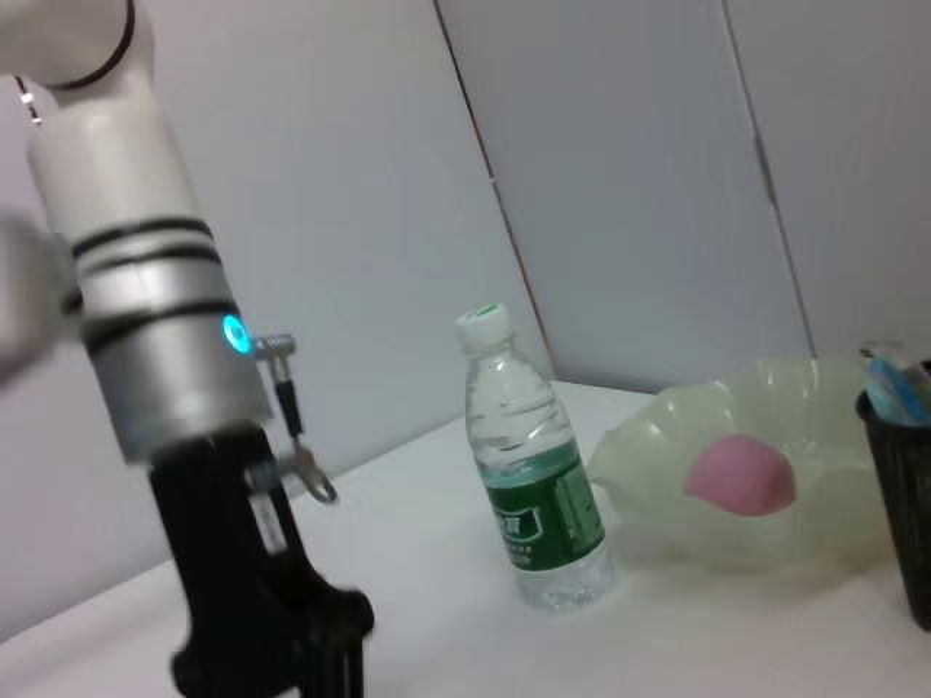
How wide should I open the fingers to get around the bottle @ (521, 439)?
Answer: My estimate is 5.6 cm.
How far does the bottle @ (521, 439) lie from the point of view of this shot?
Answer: It's 48.9 cm away.
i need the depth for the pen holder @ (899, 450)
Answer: 36.3 cm, roughly.
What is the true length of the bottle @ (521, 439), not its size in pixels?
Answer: It's 17.9 cm long.
